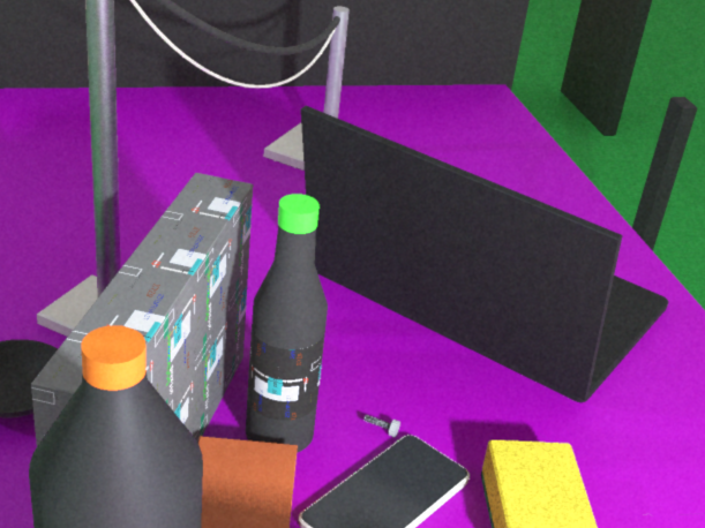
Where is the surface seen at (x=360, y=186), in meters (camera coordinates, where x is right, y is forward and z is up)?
(0.008, 0.998, 0.075)

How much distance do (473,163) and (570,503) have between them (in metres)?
0.655

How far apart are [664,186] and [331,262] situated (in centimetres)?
145.5

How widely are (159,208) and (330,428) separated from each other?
0.409 m

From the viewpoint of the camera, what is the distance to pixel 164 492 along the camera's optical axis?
0.513 meters

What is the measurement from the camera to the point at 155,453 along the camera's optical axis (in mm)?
510

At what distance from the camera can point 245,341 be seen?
101.3cm

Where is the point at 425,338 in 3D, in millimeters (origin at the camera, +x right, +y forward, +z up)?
(73, 1048, -75)

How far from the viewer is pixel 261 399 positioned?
2.819 feet

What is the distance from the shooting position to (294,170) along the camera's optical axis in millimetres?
1318

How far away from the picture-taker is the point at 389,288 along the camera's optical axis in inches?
41.81

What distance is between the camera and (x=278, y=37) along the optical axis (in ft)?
4.877

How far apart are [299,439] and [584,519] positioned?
244 mm

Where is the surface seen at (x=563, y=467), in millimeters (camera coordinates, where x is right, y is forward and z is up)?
(173, 850, -167)

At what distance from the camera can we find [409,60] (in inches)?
61.36

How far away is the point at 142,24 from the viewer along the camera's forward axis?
1.427 metres
